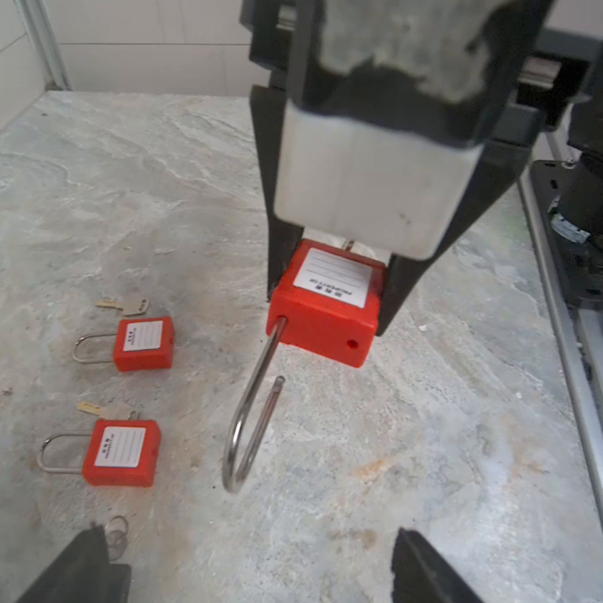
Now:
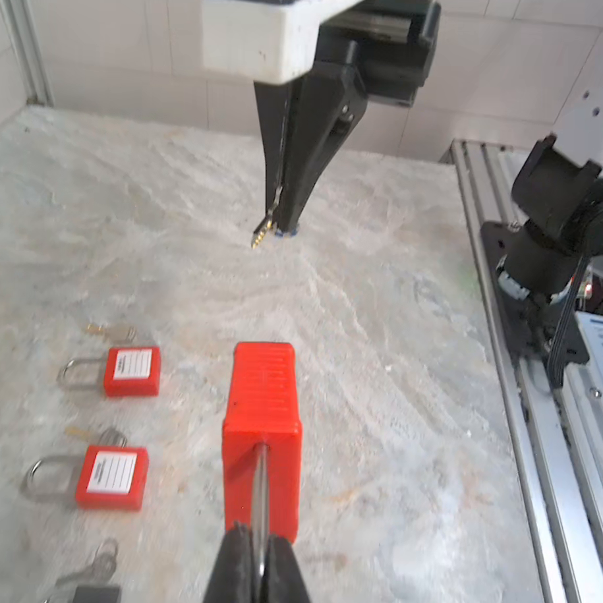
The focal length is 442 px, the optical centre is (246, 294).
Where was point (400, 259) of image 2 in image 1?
hidden
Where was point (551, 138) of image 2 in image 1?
moved
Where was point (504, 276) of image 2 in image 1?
[558, 219]
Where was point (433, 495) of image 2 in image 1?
[477, 465]
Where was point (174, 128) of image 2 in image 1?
[189, 98]
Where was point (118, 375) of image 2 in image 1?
[129, 347]
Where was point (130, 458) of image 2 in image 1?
[139, 431]
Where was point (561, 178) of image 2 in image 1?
moved
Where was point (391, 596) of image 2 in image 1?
hidden
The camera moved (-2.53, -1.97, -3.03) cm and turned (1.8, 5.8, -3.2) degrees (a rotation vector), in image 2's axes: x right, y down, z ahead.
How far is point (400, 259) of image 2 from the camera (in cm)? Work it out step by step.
Same point in image 1: hidden, so can't triangulate
Depth ≈ 52.5 cm
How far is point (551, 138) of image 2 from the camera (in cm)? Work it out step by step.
Same point in image 1: it moved, so can't triangulate
Depth ≈ 39.7 cm
